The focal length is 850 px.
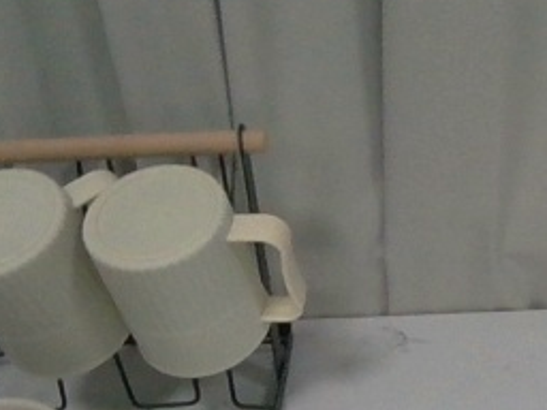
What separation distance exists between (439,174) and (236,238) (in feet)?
0.581

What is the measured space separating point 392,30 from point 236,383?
25.1cm

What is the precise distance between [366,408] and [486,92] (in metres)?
0.216

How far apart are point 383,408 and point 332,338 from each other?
97mm

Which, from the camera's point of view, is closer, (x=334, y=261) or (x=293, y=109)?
(x=293, y=109)

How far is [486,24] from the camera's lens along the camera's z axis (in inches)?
20.20

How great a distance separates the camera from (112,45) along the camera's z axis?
55.1cm

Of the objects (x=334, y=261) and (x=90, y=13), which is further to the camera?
(x=334, y=261)

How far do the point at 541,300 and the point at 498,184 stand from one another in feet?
0.369

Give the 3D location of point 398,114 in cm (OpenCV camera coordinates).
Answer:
(8.0, -5.7, 54.8)

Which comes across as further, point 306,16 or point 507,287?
point 507,287

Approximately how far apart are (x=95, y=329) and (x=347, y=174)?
19.2 cm

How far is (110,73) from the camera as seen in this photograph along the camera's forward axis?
0.571m

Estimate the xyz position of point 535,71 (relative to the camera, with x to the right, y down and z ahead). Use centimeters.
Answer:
(16.3, -8.4, 52.7)

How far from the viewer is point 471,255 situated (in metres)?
0.603

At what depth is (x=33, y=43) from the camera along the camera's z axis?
0.559 m

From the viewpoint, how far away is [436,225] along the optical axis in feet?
1.937

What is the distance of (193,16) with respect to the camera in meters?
0.534

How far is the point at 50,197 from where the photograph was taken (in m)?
0.474

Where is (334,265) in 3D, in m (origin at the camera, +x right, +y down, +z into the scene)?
(0.045, 0.044, 0.622)

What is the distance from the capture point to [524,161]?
0.557 m
